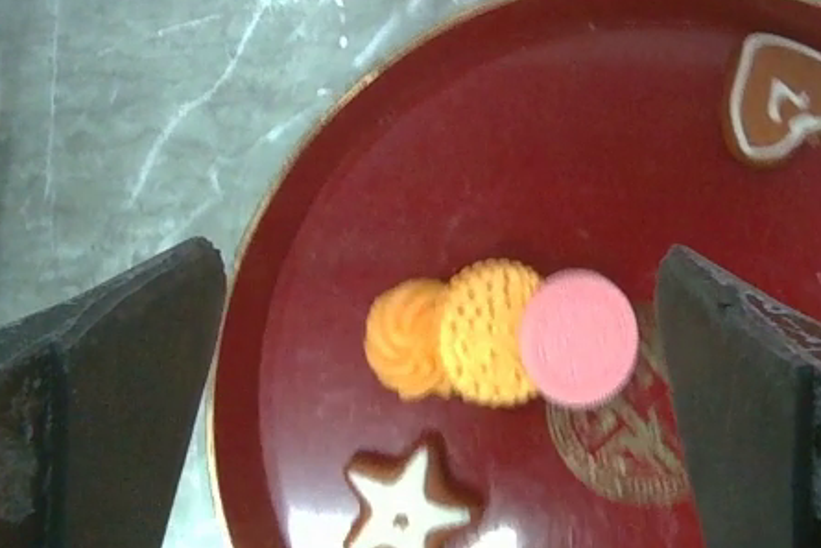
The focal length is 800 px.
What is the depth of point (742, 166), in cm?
28.9
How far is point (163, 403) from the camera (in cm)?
12.1
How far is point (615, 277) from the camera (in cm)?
28.9
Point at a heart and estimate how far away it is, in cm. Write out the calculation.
Location: (794, 100)
Edges: (774, 163), (812, 48)
Span in the image = √((812 − 774)² + (163 − 48)²) = 121 px
Real span ≈ 4.3 cm
Depth = focal length × real span / span in the image = 800 × 4.3 / 121 = 28.4 cm
